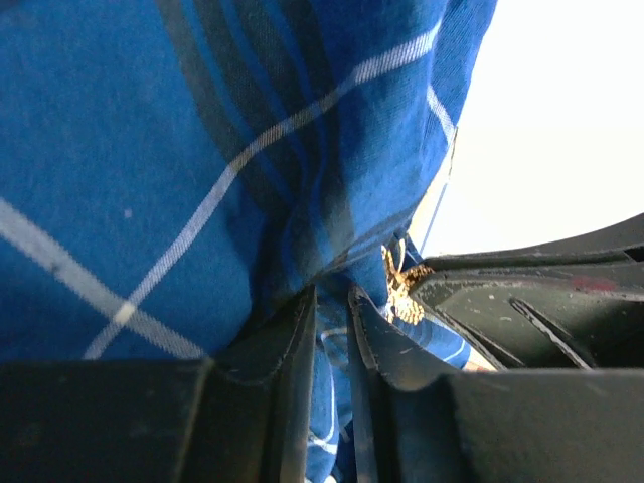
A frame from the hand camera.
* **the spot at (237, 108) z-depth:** 8.2 cm
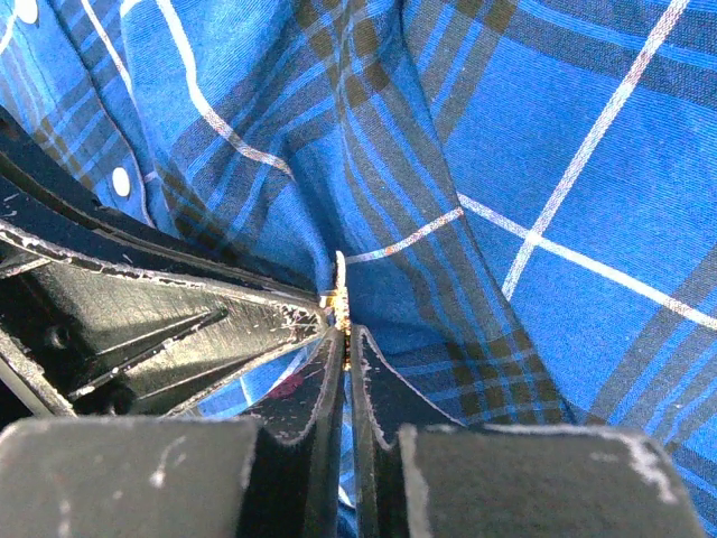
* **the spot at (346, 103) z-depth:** 13.1 cm
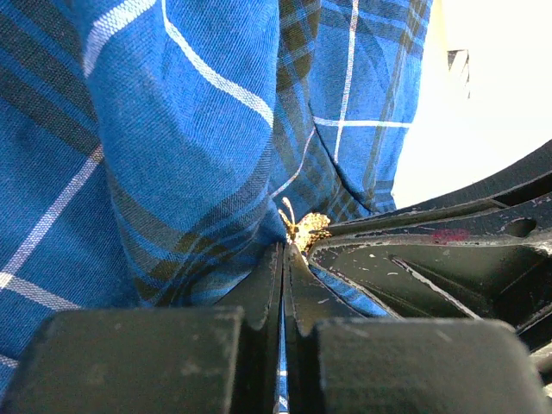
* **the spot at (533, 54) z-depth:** 35.8 cm
